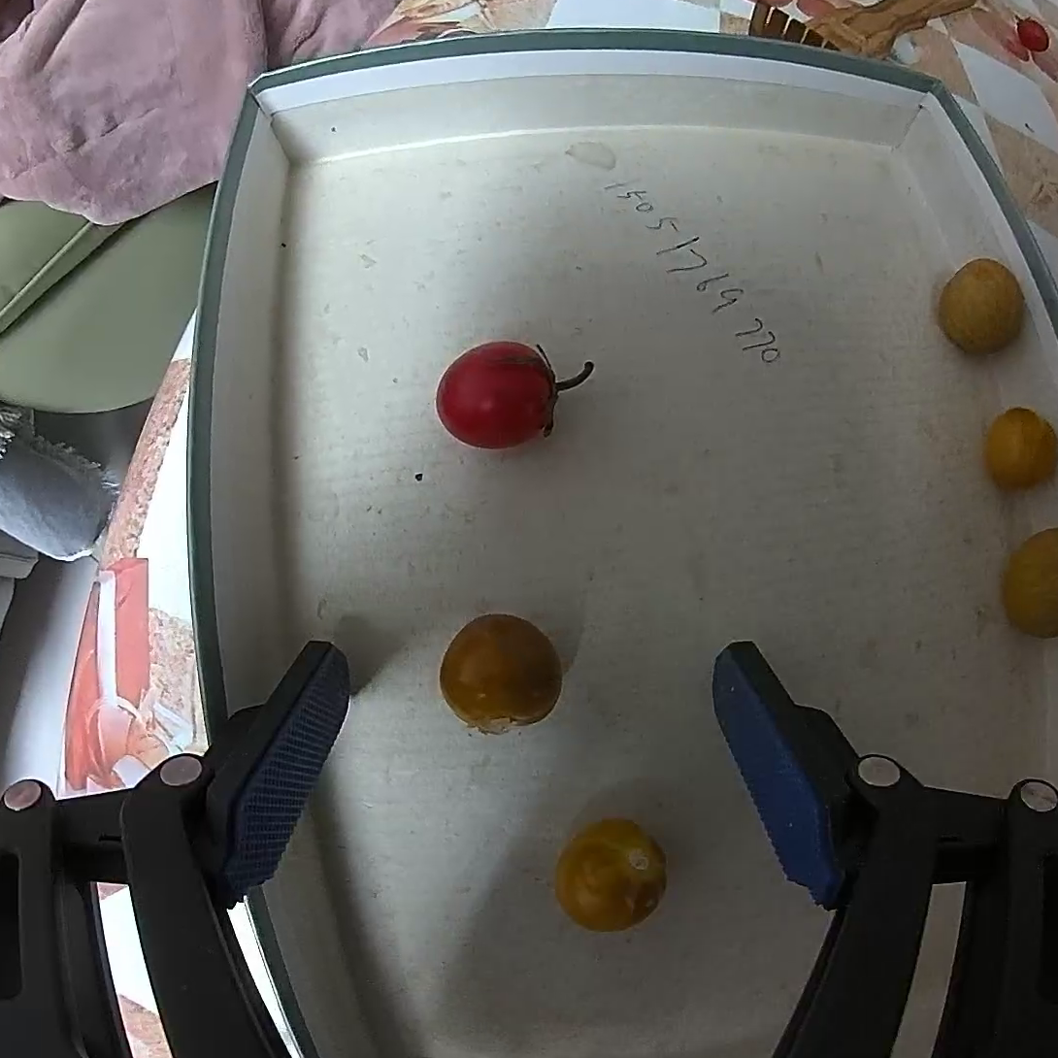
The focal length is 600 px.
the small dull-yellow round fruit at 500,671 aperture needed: 2.2 centimeters
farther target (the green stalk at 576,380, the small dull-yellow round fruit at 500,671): the green stalk
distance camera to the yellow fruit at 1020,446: 11.7 centimeters
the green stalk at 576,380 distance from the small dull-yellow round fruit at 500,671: 6.6 centimeters
